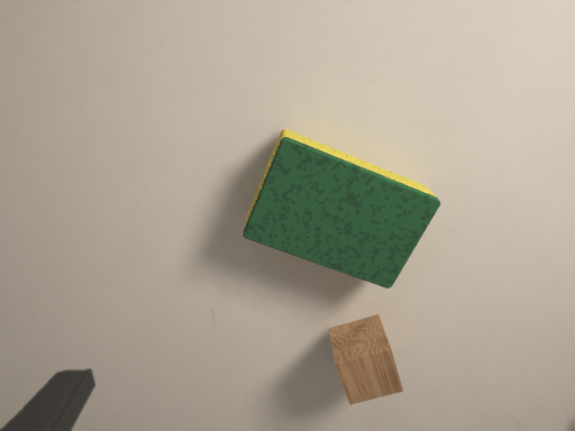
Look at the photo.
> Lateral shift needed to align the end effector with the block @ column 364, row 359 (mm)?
That's 44 millimetres right.
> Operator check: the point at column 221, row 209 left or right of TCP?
left
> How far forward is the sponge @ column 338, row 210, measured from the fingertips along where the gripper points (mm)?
Something like 180 millimetres.
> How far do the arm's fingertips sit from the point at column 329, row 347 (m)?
It's 0.270 metres.
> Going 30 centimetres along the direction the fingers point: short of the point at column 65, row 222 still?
No.
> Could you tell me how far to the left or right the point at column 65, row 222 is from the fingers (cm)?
Approximately 15.9 centimetres left.
